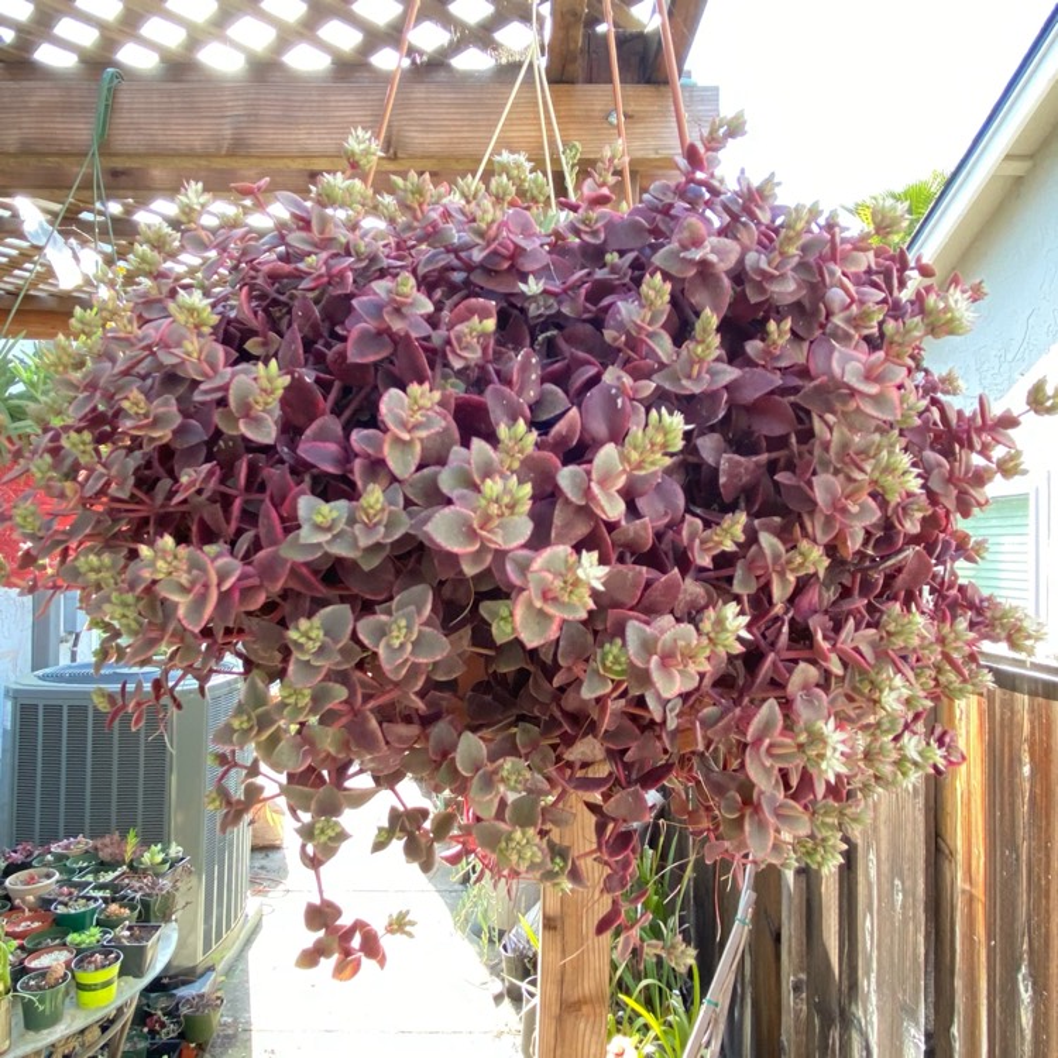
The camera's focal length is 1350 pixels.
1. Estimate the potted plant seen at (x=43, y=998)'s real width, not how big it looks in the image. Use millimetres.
It's about 82 millimetres across.
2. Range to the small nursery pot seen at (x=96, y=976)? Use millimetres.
It's roughly 2265 millimetres from the lens.
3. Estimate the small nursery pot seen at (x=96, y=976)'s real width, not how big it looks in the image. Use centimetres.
I'd put it at 7.9 centimetres.
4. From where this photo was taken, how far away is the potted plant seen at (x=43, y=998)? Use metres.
It's roughly 2.159 metres from the lens.
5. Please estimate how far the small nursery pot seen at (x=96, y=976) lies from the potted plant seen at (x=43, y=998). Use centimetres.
Best guess: 11.8 centimetres.
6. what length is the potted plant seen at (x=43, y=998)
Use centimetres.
That's around 11.5 centimetres.
